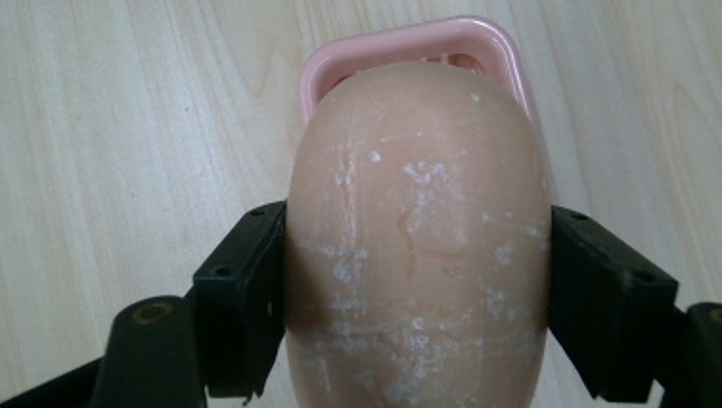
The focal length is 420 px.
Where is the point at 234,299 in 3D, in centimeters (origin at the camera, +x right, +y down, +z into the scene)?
(-2.0, 1.5, 6.5)

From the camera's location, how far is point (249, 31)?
0.632 ft

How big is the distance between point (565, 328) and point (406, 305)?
0.034 metres

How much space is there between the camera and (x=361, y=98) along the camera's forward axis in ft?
0.251

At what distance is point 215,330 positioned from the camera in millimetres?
67

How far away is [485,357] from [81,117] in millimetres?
205

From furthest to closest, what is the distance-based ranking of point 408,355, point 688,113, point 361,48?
point 688,113 > point 361,48 > point 408,355

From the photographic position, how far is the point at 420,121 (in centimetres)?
7.2

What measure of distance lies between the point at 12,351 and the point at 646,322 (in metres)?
0.241

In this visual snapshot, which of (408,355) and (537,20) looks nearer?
(408,355)

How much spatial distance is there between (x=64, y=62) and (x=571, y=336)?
23.2 cm

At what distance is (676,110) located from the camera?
0.607 feet

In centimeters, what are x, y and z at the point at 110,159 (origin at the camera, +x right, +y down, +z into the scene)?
(-11.5, -2.0, 19.2)

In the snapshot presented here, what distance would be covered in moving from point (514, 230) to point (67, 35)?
221 mm

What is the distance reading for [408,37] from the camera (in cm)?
15.7

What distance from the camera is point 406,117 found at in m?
0.072

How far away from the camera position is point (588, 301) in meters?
0.072

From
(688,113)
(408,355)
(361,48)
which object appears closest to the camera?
(408,355)

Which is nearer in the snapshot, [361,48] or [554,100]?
[361,48]

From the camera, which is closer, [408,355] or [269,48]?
[408,355]

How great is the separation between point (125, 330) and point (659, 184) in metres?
0.211

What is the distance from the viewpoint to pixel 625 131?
0.186m

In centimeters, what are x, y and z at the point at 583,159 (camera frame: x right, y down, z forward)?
(10.1, -2.0, 18.6)
